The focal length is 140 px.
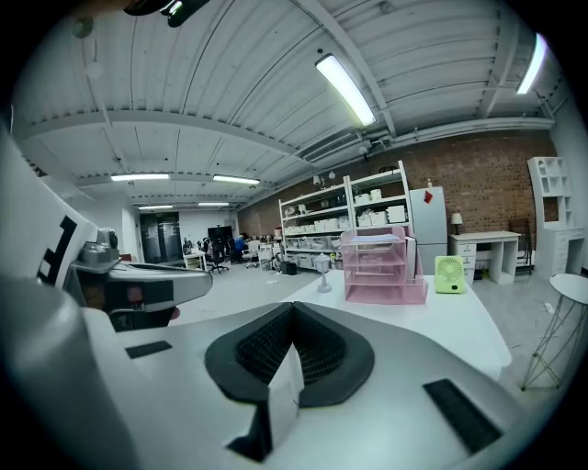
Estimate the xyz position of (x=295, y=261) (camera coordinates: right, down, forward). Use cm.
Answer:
(8.5, 69.6, 349.7)

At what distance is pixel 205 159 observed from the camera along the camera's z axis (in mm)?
2558

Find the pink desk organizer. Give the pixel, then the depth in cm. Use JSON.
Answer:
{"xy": [380, 275], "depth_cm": 51.4}

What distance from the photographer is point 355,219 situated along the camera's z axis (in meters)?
2.402

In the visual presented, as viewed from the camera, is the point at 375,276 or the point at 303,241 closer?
the point at 375,276

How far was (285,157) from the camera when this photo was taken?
121.21 inches

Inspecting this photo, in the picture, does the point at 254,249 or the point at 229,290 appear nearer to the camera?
the point at 229,290

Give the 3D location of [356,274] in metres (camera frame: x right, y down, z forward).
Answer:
(0.289, 0.185, 0.579)

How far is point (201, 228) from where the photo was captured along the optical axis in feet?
17.605

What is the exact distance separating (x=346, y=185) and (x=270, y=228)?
354.6 cm

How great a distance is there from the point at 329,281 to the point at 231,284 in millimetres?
3015

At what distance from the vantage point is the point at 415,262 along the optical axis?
48.6 cm

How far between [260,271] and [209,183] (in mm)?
3152

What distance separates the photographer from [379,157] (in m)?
2.408

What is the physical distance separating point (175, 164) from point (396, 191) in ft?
15.480

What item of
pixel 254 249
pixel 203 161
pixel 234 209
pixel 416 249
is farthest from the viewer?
pixel 234 209

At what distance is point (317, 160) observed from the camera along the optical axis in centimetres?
283.9

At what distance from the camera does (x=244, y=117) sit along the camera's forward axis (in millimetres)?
1671
